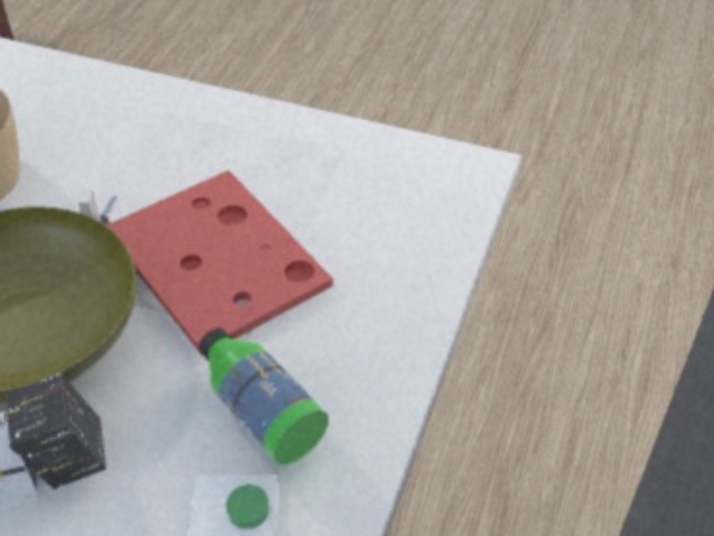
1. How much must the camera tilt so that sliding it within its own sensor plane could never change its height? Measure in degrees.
43 degrees.
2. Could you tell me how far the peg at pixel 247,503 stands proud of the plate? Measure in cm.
1.1cm.
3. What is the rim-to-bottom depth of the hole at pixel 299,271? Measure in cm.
1.1cm.
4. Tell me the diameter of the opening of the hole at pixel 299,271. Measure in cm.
3.1cm.
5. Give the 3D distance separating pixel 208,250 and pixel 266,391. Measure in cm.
22.5cm.
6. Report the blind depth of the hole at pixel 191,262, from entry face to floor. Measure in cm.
1.0cm.
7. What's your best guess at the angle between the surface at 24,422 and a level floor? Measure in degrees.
14 degrees.
